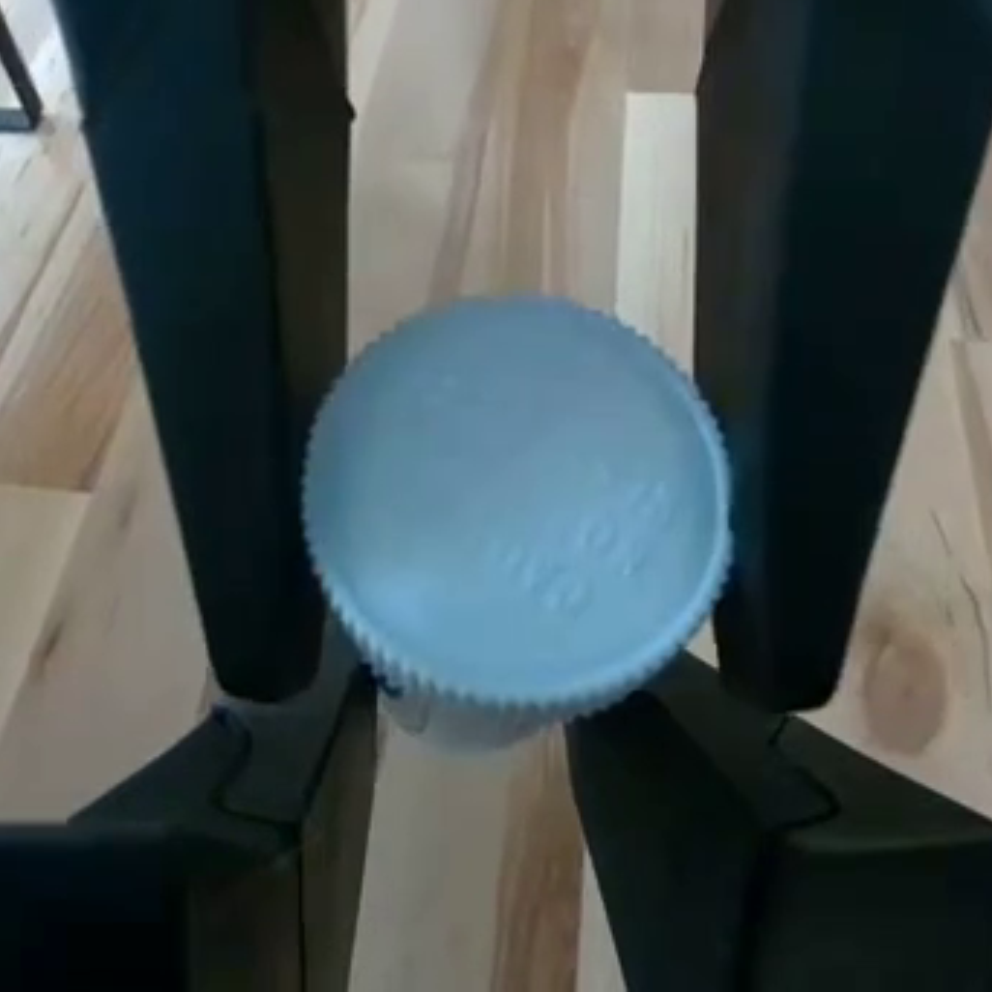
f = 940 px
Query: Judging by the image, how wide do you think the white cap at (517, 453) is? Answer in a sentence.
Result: The white cap at (517, 453) has a width of 29 mm.
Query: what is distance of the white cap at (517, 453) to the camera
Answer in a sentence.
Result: Measured from the camera, the white cap at (517, 453) is 66 mm away.
